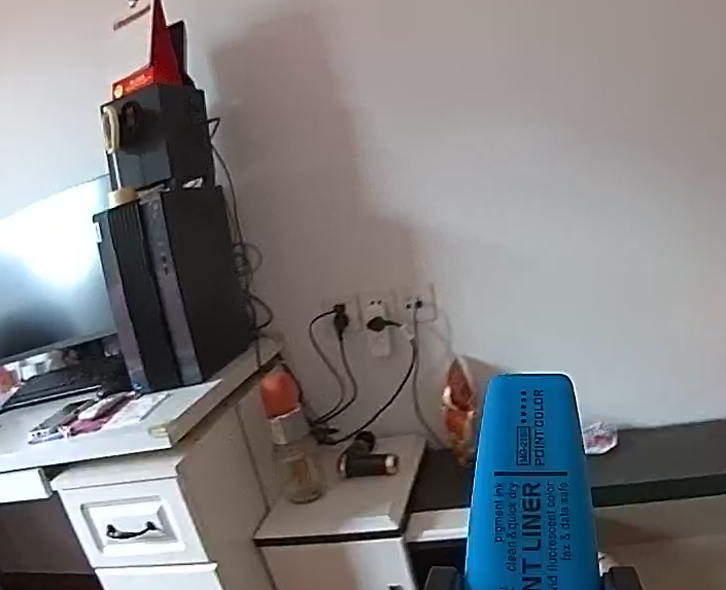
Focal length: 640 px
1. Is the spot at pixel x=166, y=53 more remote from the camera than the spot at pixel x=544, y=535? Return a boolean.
true
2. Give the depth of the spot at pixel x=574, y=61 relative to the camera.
1.25 m, roughly.
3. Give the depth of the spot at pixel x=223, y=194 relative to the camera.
It's about 1.46 m away.
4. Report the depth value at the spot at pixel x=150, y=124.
1.18 m from the camera.
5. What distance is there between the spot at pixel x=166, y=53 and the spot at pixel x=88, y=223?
My estimate is 0.42 m.
